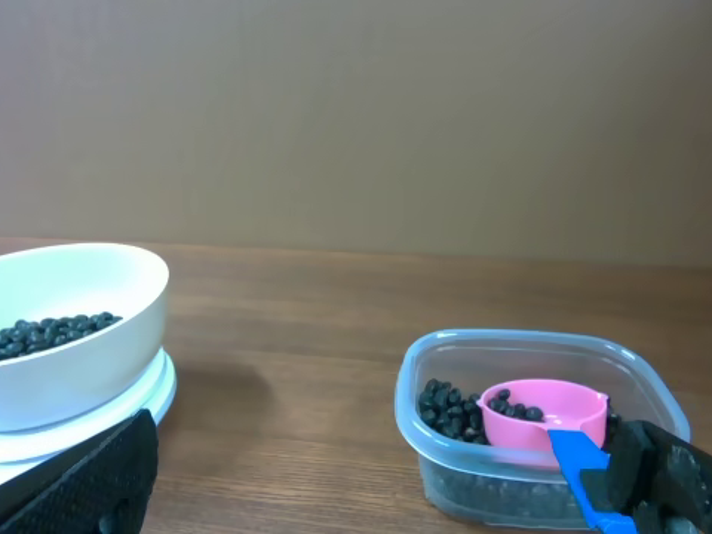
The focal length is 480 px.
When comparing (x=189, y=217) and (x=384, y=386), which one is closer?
(x=384, y=386)

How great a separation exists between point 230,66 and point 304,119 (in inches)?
4.04

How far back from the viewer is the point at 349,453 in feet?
1.093

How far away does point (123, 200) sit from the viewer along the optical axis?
0.662 meters

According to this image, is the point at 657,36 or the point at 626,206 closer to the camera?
the point at 657,36

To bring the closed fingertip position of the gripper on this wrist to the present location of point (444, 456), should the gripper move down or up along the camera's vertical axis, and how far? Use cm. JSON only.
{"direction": "down", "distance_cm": 6.2}

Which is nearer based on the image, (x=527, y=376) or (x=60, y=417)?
(x=60, y=417)

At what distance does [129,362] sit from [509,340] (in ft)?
0.825

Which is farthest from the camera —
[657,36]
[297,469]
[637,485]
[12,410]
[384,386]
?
[657,36]

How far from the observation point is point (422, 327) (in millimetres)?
474

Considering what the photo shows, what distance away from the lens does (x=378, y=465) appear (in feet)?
1.060

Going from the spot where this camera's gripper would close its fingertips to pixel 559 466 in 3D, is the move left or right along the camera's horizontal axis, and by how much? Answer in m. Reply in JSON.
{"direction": "right", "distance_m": 0.093}

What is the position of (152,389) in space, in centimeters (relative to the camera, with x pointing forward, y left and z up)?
(34.9, 14.3, -8.6)

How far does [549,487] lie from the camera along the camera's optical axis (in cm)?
24.1

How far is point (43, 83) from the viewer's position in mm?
609

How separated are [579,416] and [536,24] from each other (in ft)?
1.368

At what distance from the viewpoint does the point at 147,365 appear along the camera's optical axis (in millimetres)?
346

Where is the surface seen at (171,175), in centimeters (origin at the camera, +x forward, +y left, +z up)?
(63.8, 23.7, 11.8)

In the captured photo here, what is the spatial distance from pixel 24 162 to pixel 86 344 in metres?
0.504

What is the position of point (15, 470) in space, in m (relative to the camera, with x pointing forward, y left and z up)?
(0.297, 0.200, -0.121)

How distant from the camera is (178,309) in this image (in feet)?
1.680

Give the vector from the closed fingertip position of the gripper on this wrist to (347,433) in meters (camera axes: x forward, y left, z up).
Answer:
(0.254, 0.012, -0.086)

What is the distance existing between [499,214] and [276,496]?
0.429 m

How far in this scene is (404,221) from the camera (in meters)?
0.620

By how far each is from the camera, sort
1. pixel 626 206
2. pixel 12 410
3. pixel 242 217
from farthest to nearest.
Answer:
pixel 242 217 > pixel 626 206 > pixel 12 410

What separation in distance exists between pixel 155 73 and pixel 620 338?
594 mm

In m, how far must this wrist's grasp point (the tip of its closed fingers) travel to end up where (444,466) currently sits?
0.167
